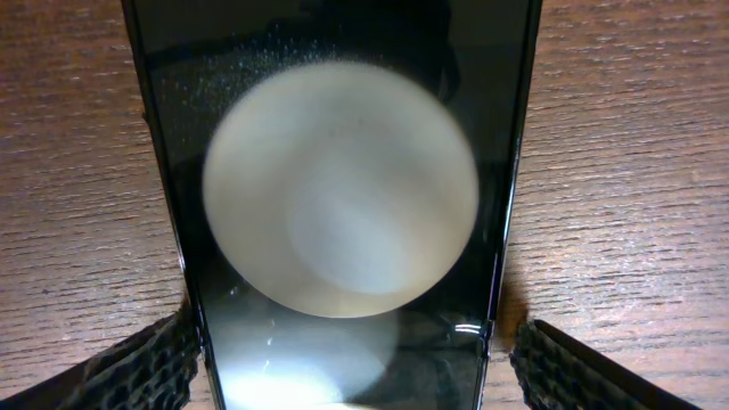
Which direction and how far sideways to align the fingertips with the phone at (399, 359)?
10 mm to the right
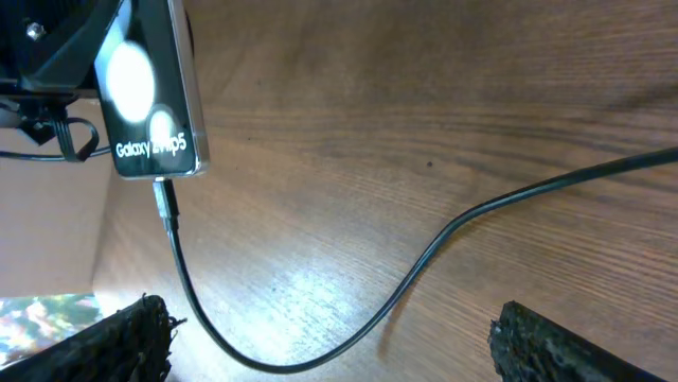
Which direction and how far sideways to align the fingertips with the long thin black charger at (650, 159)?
123 mm to the right
